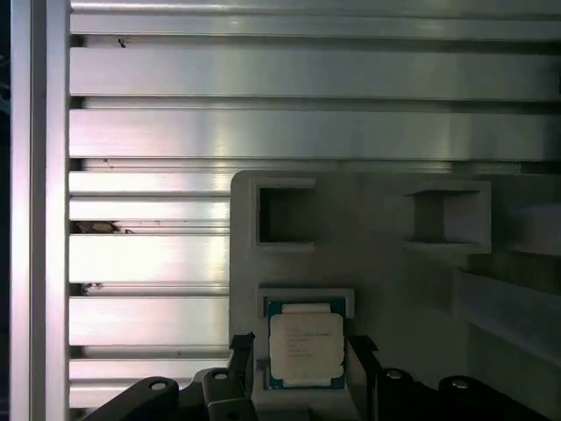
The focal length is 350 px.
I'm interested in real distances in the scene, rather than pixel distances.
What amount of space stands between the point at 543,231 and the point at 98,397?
287 millimetres

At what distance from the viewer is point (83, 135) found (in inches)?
8.64

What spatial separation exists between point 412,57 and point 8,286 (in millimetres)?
300

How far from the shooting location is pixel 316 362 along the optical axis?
20.2 cm

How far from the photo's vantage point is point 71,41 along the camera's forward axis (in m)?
0.22

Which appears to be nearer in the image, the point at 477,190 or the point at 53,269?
the point at 477,190

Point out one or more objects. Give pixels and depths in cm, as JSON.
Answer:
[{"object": "cpu", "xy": [306, 348], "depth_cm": 20.1}, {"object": "grey holder", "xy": [386, 290], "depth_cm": 21.8}]

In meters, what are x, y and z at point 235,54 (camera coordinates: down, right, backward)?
(-0.103, -0.029, -0.222)

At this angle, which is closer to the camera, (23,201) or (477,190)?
(477,190)

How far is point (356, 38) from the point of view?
22.5 cm

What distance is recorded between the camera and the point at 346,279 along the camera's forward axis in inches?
8.54

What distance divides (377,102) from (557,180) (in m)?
0.13

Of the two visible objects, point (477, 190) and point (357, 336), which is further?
point (477, 190)

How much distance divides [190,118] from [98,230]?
0.09 m

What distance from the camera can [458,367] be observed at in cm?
21.9

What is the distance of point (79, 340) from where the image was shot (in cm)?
21.9

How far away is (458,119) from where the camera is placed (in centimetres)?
22.6

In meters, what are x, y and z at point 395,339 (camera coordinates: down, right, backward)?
(0.079, 0.073, -0.218)
